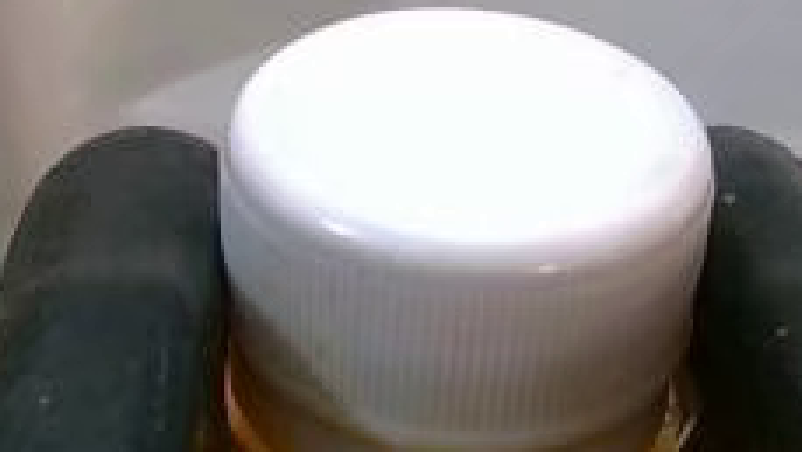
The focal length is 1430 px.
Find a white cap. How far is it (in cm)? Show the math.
Position in the image: (464, 194)
Endpoints: (229, 264), (698, 264)
Apparent size = 698 - 229 = 469 px
Real size ≈ 2.5 cm
Distance from the camera = focal length × real size / apparent size = 1430 × 2.5 / 469 = 7.6 cm
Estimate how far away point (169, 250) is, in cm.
7.7
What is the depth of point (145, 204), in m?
0.08
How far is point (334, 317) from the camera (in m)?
0.07
